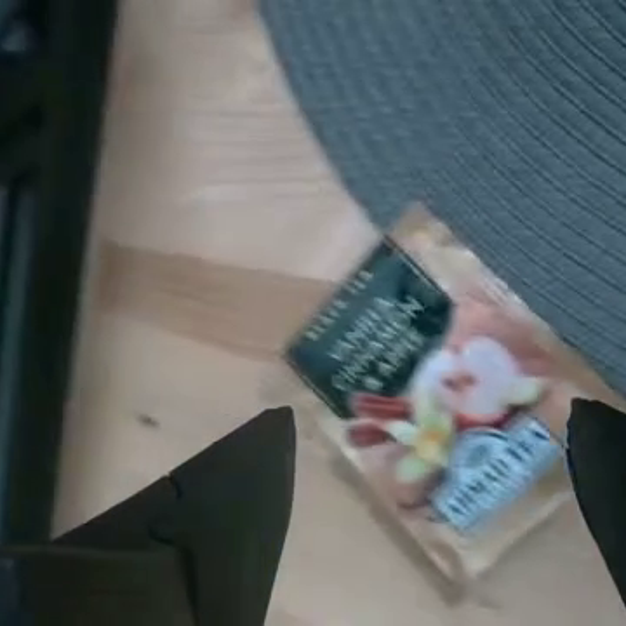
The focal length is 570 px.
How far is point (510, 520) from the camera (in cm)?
14.3
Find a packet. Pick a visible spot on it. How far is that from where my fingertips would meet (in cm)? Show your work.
Where the fingertips would meet: at (425, 417), depth ~ 11.0 cm
Packet: at (447, 379), depth ~ 14.8 cm
Forward = object depth - fingertip depth = 14.8 - 11.0 = 3.8 cm
Right of the fingertips ~ 0.9 cm
Down from the fingertips ~ -0.3 cm
Distance = sqrt(forward**2 + right**2 + down**2) = sqrt(3.8**2 + 0.9**2 + (-0.3)**2) = 3.9 cm
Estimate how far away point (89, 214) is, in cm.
19.3
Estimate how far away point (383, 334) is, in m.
0.15
